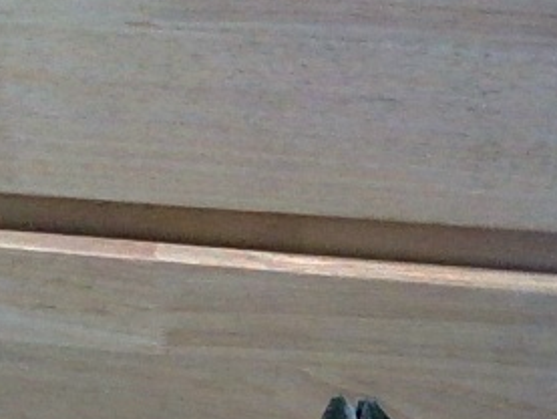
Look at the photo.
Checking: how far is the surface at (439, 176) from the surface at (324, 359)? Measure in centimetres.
About 11 centimetres apart.
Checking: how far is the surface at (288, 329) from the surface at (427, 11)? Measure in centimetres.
About 16 centimetres apart.
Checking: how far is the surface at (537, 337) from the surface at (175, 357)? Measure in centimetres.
About 18 centimetres apart.
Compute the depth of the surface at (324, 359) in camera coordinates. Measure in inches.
15 inches, roughly.
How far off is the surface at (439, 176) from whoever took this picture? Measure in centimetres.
34 centimetres or so.
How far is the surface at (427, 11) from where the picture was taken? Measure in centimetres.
I'd estimate 31 centimetres.
